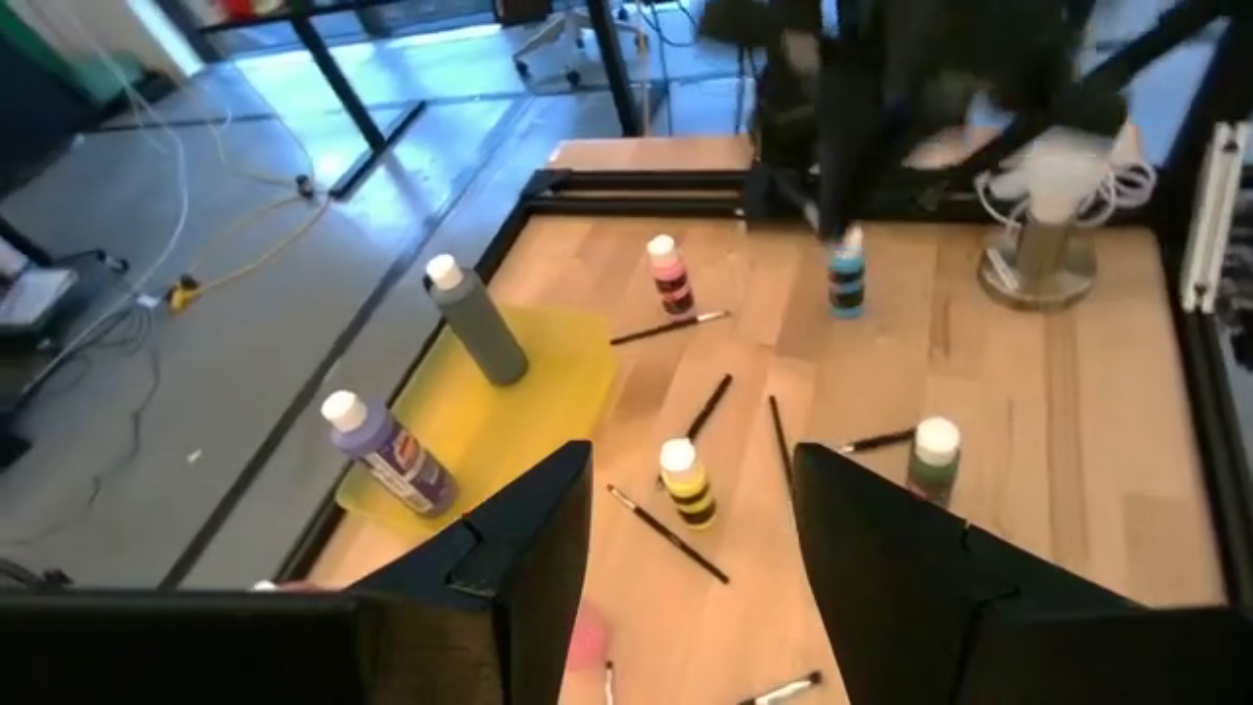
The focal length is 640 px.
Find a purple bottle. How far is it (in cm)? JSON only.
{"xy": [372, 437], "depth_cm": 51.6}
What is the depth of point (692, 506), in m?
0.505
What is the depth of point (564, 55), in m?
3.188
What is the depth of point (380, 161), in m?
3.036
